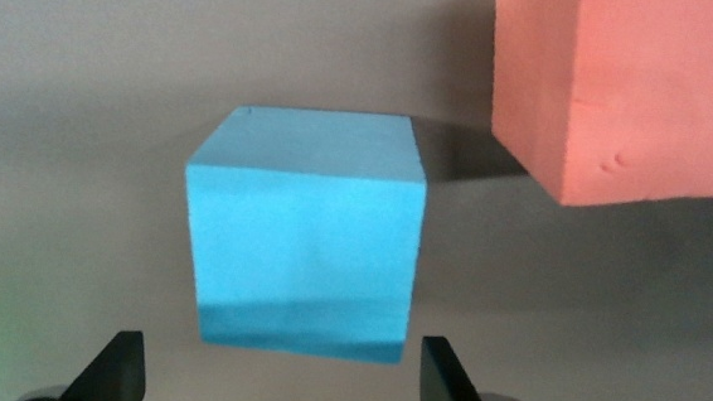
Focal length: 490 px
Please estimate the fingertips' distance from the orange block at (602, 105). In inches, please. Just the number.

4.8

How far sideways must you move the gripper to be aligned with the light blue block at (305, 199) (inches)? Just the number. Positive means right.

0.3

